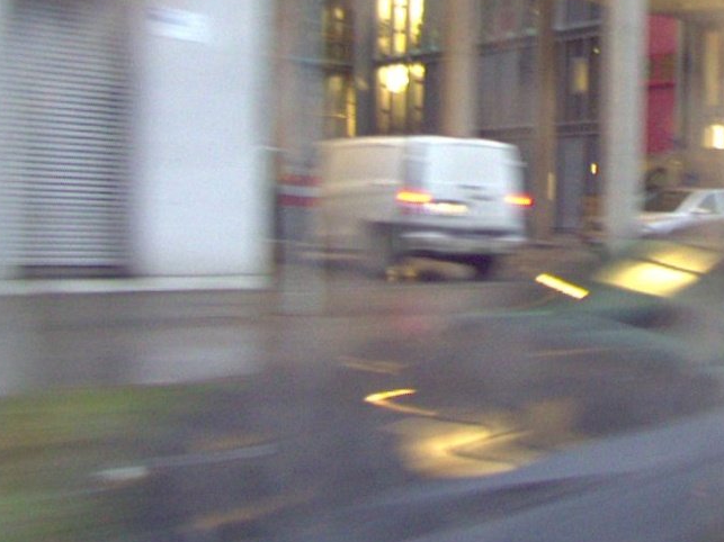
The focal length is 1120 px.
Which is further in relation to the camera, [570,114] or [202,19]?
[570,114]

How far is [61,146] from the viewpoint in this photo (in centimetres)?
1250

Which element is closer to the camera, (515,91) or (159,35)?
(159,35)

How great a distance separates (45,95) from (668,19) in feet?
92.9

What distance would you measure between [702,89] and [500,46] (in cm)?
1114

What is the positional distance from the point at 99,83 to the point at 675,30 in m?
27.5

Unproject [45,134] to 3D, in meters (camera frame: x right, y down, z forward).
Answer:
(-3.24, -1.39, 12.42)

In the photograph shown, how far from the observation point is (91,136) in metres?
12.7

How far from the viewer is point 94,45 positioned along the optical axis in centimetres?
1260

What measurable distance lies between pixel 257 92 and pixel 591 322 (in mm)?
9843

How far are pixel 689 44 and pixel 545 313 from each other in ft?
113

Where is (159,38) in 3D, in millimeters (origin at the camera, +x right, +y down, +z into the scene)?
(-2083, -2377, 12319)

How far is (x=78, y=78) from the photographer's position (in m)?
12.6

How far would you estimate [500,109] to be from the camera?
44.5 meters

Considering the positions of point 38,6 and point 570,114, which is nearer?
point 38,6

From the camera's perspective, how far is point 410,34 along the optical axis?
165 ft

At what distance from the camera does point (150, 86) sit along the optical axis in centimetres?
1234

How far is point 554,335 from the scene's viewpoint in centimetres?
339

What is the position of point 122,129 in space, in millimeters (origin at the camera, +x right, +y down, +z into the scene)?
(-2552, -1492, 12840)

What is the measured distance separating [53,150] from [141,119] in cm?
96

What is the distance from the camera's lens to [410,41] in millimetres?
50228
